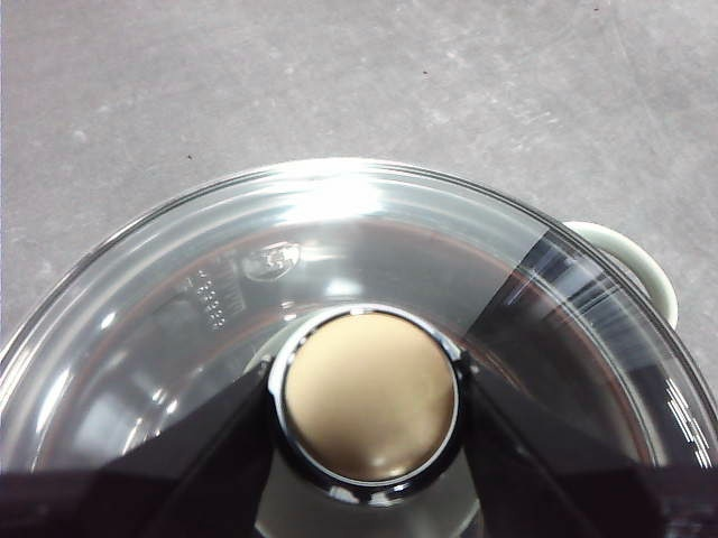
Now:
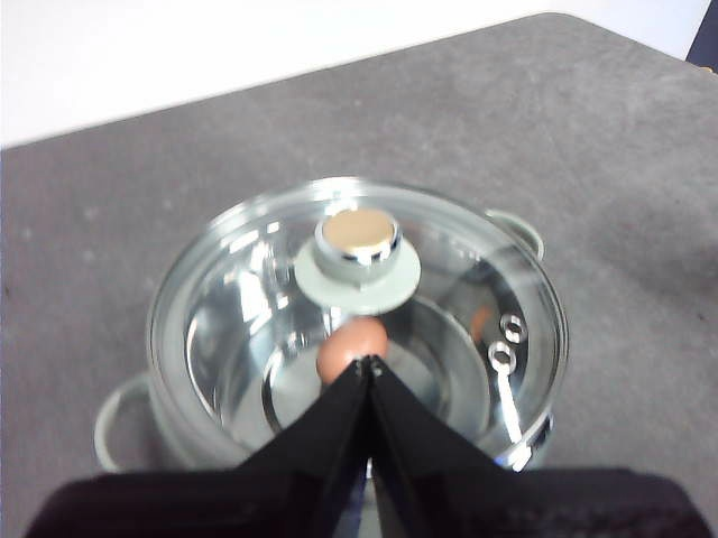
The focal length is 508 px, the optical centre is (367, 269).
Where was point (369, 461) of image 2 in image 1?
on the gripper
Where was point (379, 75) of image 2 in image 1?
out of view
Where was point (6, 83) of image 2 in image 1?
out of view
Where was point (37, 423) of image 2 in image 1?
out of view
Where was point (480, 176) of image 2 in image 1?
[528, 107]
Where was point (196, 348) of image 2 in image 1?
hidden
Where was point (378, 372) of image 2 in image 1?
on the gripper
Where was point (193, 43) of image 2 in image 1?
out of view
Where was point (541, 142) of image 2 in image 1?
[612, 57]
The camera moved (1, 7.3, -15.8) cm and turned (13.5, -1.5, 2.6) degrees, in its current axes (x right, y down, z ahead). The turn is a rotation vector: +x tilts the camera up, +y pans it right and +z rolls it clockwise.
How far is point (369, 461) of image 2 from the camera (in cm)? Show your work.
Match in image 1: it moves with the camera, so can't triangulate
Depth: about 11.8 cm
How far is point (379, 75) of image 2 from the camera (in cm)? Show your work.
Match in image 1: out of view, so can't triangulate
Depth: about 81.9 cm
